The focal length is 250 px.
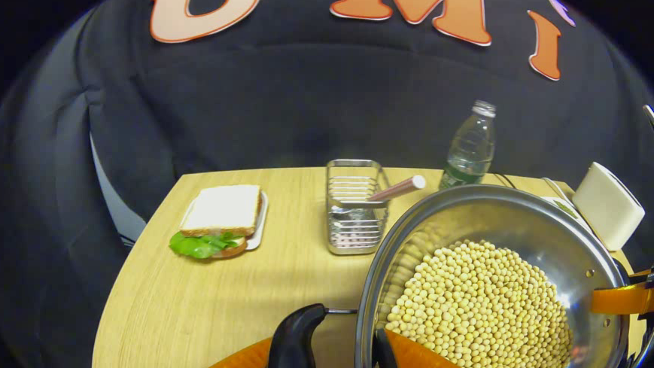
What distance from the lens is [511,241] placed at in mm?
193

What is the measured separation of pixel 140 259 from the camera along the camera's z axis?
25.2 centimetres

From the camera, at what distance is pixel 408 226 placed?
159mm

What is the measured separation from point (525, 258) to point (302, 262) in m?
0.257

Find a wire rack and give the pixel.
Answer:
[356, 207]

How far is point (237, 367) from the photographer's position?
0.248 feet

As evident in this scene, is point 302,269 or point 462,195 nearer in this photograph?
point 462,195

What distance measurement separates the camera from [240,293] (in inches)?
8.68

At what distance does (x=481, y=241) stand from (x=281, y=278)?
216mm

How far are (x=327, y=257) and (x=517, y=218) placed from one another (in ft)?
0.725

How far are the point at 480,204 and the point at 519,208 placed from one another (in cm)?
5.8

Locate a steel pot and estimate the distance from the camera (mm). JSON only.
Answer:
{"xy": [524, 222], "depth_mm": 188}

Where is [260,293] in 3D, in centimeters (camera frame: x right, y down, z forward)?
(-7.1, 12.8, 22.2)

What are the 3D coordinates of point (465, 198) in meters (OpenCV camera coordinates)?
(0.115, 0.009, 0.176)

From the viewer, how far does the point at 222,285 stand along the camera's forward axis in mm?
229

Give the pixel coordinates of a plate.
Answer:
(253, 241)

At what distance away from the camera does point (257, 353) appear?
3.63 inches

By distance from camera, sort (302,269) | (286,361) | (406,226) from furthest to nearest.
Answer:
(302,269), (406,226), (286,361)

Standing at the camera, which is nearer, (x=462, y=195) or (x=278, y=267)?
(x=462, y=195)

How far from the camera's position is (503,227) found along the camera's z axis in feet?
0.643
